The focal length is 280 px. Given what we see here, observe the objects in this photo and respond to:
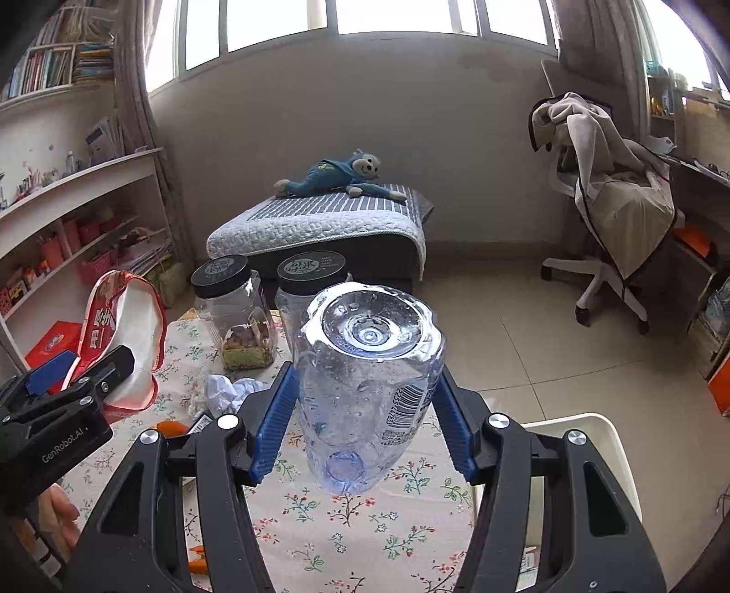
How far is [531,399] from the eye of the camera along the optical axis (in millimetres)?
595

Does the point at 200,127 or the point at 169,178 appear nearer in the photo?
the point at 200,127

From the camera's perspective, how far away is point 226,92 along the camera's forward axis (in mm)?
870

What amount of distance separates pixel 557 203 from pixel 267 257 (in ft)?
4.19

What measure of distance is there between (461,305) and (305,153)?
860 millimetres

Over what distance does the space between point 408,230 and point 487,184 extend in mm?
730

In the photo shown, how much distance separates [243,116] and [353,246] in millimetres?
899

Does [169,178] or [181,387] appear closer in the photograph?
[181,387]

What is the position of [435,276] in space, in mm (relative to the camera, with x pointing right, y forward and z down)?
(290, 1137, -91)

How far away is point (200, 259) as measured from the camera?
131.4 centimetres

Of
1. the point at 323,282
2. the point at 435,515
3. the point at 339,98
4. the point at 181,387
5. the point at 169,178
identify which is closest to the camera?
the point at 435,515

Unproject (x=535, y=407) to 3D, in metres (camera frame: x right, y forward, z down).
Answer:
(0.425, 0.575, 0.271)

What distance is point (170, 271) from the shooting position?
1089mm

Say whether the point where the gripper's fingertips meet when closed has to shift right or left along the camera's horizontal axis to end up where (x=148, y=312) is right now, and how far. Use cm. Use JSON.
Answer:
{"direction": "left", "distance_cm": 14.7}

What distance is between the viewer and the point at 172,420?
321 mm

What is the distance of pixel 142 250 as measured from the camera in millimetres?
940

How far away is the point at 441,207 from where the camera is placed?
3.742 ft

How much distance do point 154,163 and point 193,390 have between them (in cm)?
121.4

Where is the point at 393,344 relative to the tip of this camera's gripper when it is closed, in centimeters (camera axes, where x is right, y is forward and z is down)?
(0.9, -3.0, -2.0)

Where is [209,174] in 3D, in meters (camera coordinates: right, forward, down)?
(-0.726, 1.077, -0.579)

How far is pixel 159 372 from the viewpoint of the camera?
1.339 feet

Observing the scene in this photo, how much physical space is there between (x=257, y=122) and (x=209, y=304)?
1001mm

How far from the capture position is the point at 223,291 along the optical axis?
13.30 inches

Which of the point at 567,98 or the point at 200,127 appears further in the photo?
the point at 200,127

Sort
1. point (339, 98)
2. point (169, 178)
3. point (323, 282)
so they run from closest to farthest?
point (323, 282)
point (339, 98)
point (169, 178)

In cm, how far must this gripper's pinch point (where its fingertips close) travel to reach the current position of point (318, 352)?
4.2

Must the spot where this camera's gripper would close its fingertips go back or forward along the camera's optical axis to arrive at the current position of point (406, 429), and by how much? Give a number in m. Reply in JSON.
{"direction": "back", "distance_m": 0.026}
